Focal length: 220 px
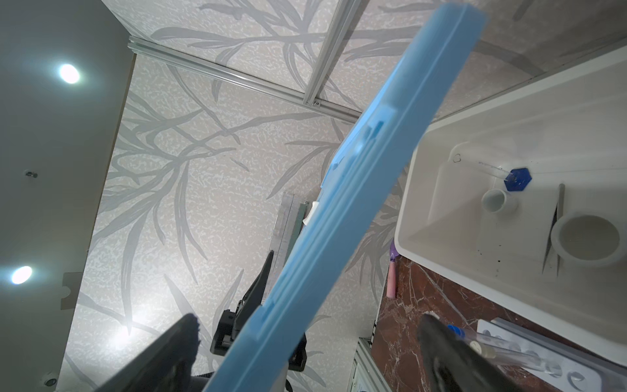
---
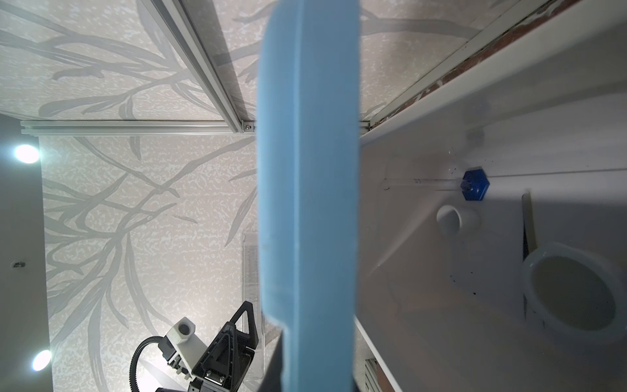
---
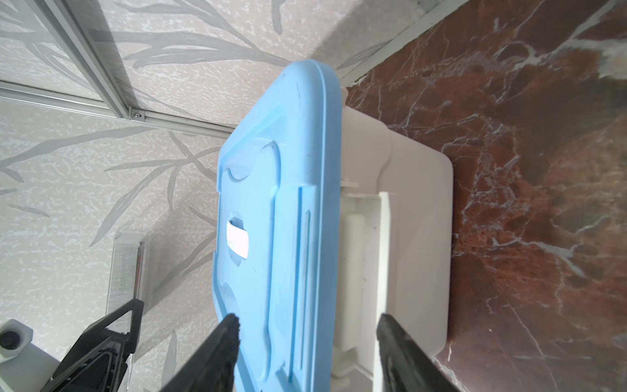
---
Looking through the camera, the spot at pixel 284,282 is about 0.131 m away.
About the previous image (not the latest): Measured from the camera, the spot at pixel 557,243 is 0.193 m away.
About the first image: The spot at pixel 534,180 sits 0.379 m from the camera.
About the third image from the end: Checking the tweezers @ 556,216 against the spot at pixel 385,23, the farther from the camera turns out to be the spot at pixel 385,23.
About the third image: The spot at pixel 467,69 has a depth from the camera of 0.211 m.
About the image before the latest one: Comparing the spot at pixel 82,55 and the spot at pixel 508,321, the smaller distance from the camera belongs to the spot at pixel 508,321.
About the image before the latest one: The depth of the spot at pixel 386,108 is 0.573 m.
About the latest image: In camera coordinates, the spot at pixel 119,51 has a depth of 0.381 m.
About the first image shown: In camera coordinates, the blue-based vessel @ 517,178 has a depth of 0.403 m.
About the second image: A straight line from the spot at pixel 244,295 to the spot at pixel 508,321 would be 0.624 m long.
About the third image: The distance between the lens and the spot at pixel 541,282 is 0.161 m.
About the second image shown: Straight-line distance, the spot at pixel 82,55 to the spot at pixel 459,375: 0.624 m.
